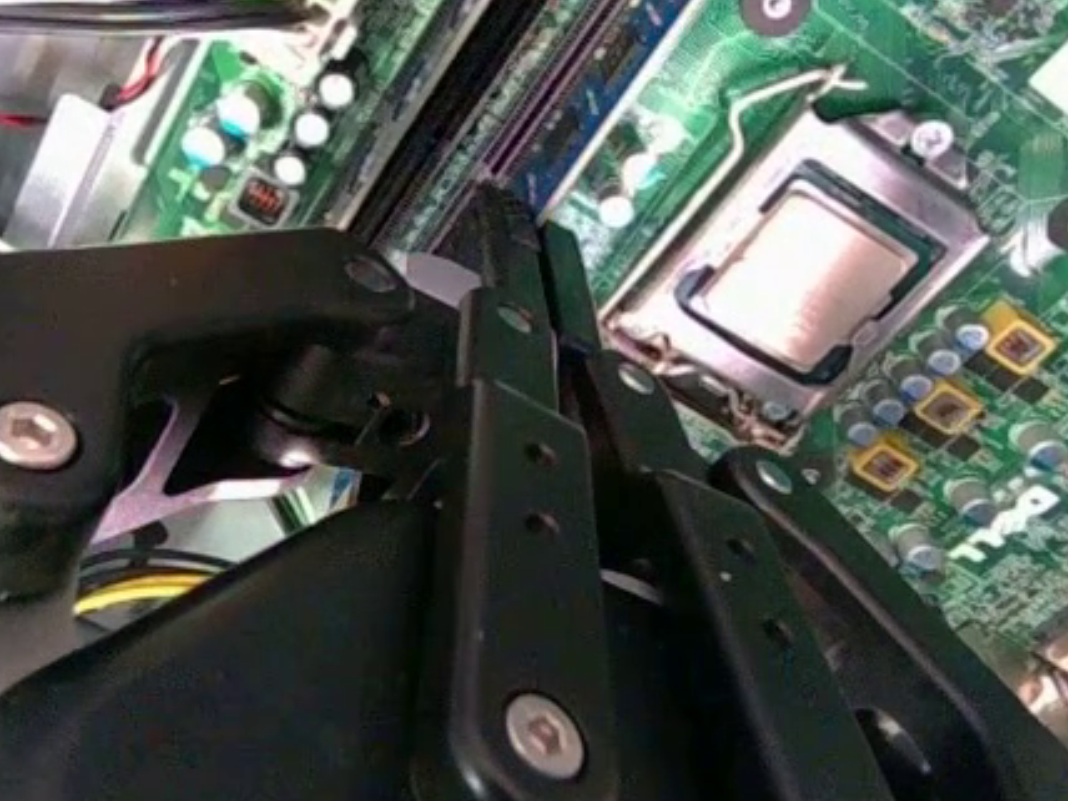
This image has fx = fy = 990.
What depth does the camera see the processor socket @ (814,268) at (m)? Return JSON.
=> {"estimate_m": 0.188}
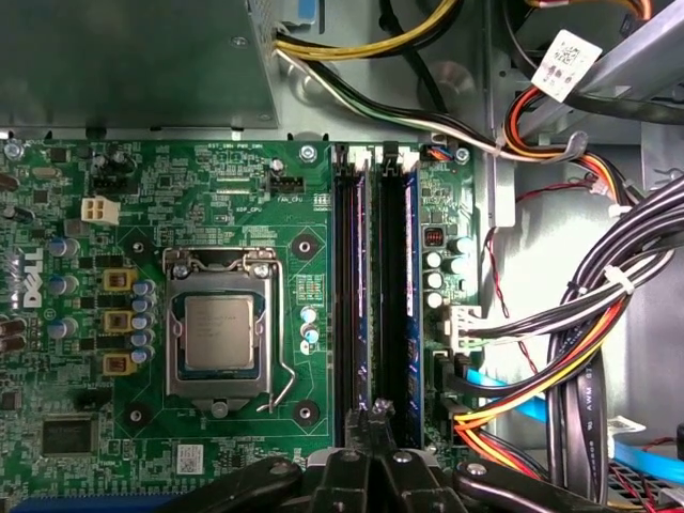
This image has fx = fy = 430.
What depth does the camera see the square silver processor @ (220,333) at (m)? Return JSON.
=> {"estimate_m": 0.186}
